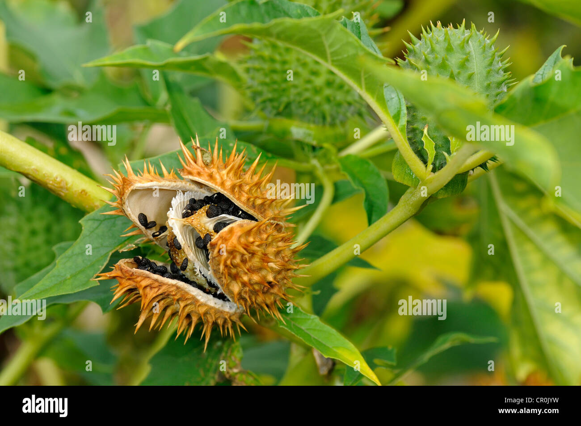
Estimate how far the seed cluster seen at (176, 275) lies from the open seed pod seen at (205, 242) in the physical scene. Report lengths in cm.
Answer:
1.4 cm
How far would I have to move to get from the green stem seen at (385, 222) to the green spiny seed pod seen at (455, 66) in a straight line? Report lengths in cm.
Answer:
5.2 cm
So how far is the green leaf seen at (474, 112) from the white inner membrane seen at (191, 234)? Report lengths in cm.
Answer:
9.8 cm
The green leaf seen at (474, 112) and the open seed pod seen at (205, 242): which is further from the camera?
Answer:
The open seed pod
